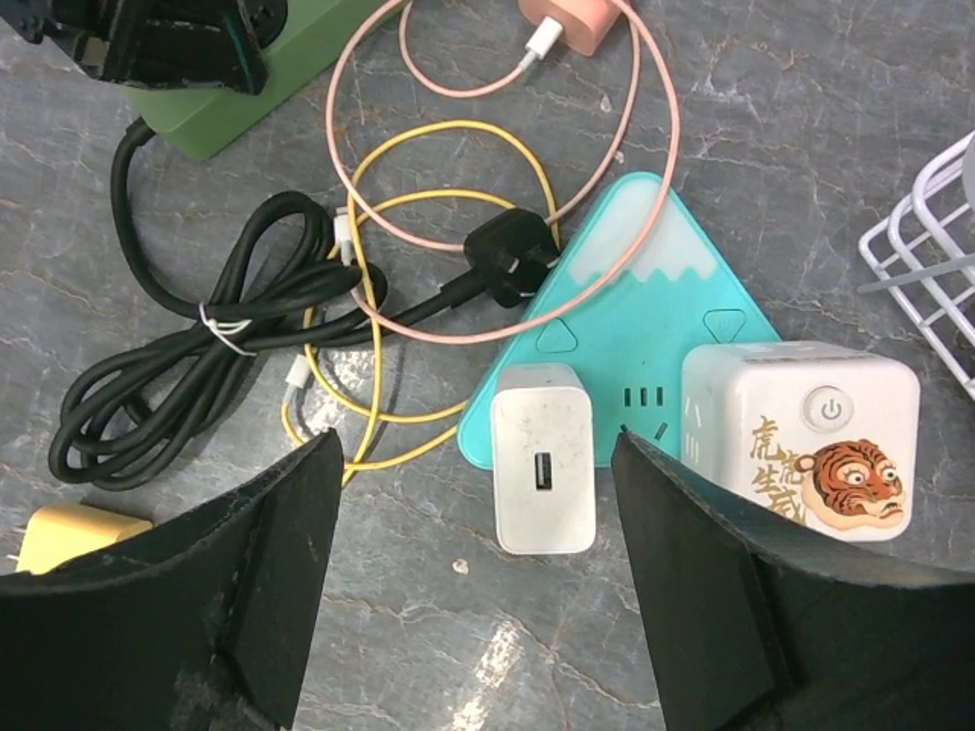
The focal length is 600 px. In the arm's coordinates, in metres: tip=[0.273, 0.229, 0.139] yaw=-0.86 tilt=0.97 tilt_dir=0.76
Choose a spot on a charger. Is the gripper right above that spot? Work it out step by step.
Charger: pixel (543, 478)
Spot straight below the gripper: (487, 446)
Gap right in the image ≈ 0.016 m
Gap up in the image ≈ -0.010 m
Image right, in the arm's axes = (cos(yaw), sin(yaw)) = (cos(-0.86), sin(-0.86)) = (0.652, -0.758)
Image up, in the arm's axes = (-sin(yaw), cos(yaw)) = (0.758, 0.652)
Move = gap right · image right + gap up · image up = 0.016 · (0.652, -0.758) + (-0.010) · (0.758, 0.652) = (0.003, -0.019) m
Target = tip + move = (0.273, 0.229) + (0.003, -0.019) = (0.276, 0.210) m
Length of the move = √(0.003² + (-0.019)²) = 0.019 m
Lined up (within 0.02 m)? 0.019 < 0.02, so yes
